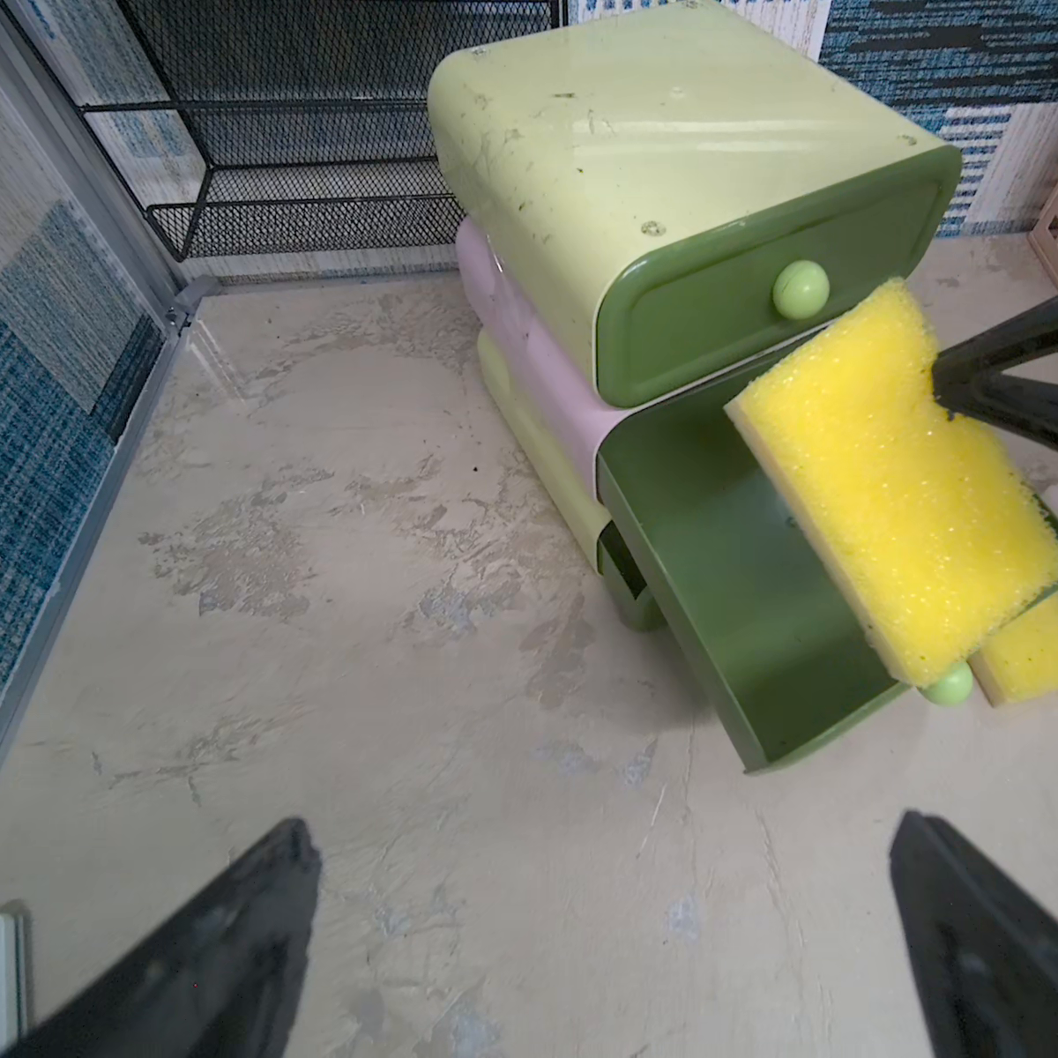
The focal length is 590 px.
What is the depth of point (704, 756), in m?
0.338
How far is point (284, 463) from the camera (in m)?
0.461
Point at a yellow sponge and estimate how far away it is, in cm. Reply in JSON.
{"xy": [894, 495], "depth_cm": 19.7}
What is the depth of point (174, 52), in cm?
47.8
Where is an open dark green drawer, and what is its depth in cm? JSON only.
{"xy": [719, 569], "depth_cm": 31.4}
